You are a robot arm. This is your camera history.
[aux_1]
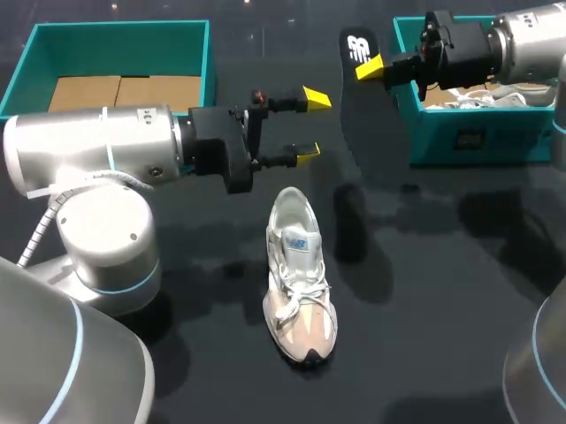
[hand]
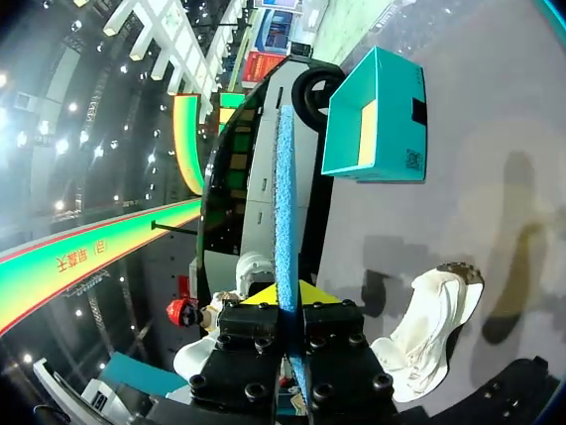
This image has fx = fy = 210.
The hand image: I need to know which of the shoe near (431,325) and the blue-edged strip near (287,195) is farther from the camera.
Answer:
The farther one is the shoe.
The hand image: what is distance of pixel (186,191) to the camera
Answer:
Roughly 6.387 m.
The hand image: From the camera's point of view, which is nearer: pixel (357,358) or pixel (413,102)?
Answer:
Closer: pixel (357,358)
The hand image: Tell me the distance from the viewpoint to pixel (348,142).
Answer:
Roughly 0.713 m from the viewpoint.
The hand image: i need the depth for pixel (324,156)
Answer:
The depth is 0.712 m.
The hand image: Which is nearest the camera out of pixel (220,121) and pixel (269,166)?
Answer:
Closer: pixel (269,166)
